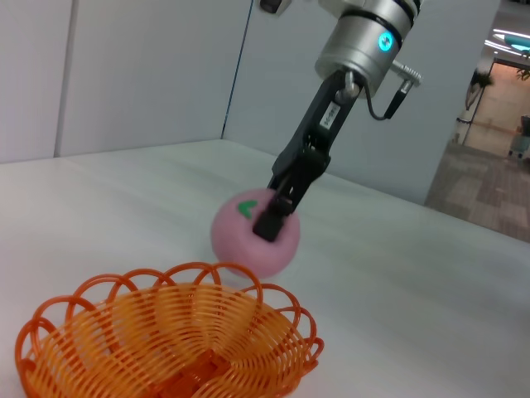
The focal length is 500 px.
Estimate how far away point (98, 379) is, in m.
0.25
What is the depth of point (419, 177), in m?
0.77
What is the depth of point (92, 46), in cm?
55.5
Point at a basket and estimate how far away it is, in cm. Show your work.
Position in the image: (166, 340)
Opposite edges: (21, 330), (316, 330)
Size in pixels = 316 - 21 = 295 px
Real size ~ 15.9 cm
Depth = focal length * real size / size in pixels = 500 * 15.9 / 295 = 26.9 cm
